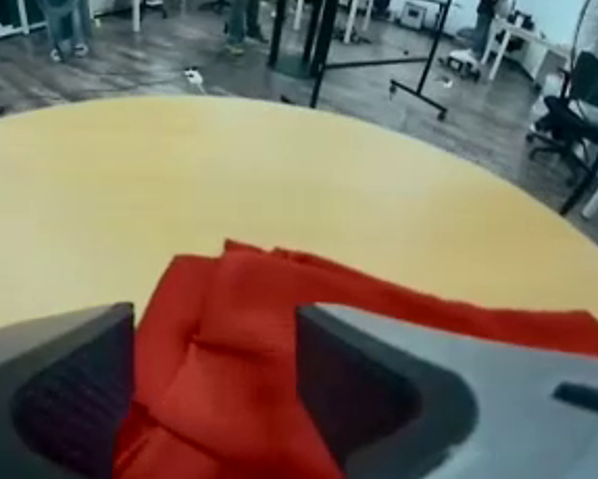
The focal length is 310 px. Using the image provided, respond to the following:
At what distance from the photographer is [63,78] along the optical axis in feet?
5.306

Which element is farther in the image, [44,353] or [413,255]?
[413,255]

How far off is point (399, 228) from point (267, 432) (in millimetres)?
210

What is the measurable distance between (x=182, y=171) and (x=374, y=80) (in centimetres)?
287.3

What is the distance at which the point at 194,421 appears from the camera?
0.140m

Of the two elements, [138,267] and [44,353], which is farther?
[138,267]

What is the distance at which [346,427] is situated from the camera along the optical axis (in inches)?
4.14

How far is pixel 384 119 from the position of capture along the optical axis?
217.0cm

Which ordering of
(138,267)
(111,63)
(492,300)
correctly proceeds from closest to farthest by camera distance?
(138,267) → (492,300) → (111,63)

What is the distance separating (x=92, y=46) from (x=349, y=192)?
3.005m

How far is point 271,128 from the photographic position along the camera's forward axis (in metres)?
0.363

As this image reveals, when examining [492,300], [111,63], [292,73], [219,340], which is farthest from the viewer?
[292,73]

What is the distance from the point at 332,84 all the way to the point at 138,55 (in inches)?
66.43

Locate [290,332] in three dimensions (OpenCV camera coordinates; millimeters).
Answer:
(-4, 50, 176)

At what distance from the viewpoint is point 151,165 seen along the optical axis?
277mm

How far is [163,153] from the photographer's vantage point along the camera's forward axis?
291 millimetres

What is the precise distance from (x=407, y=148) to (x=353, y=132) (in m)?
0.073

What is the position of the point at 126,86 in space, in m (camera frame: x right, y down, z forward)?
(-1.151, -1.004, 1.719)

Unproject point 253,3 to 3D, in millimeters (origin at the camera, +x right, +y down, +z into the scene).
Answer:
(-341, -2189, 2375)

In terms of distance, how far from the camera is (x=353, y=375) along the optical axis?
0.322 ft

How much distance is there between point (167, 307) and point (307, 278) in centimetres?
8.5

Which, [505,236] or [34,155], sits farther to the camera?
[505,236]

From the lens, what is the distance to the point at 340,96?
89.38 inches
